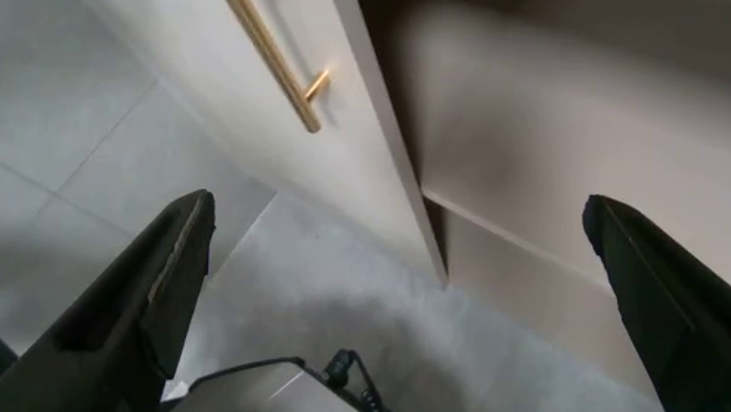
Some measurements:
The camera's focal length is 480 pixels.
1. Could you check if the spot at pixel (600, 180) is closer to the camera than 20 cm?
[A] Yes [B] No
B
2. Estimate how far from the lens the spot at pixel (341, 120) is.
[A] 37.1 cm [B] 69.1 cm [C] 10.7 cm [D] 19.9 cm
A
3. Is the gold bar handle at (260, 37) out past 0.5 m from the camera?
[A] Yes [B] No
B
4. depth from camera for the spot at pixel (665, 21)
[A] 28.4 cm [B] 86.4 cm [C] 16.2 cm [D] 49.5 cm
D
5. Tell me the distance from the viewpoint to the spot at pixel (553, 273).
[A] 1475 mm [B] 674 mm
B
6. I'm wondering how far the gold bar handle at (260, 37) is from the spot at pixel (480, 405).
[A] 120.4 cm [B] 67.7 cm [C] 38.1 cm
B
